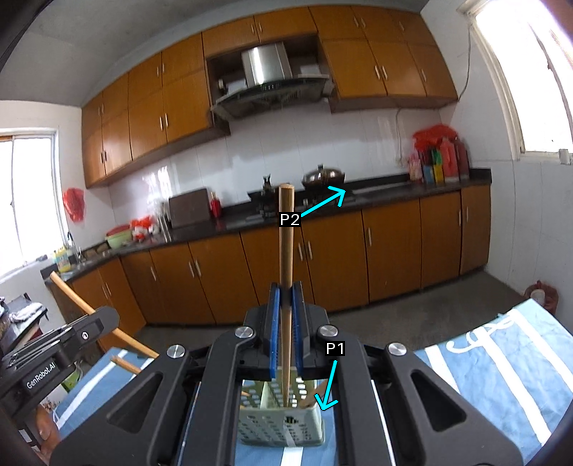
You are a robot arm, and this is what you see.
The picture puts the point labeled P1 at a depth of 0.3 metres.
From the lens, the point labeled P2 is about 1.8 metres away.
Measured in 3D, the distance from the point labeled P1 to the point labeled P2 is 1.7 metres.
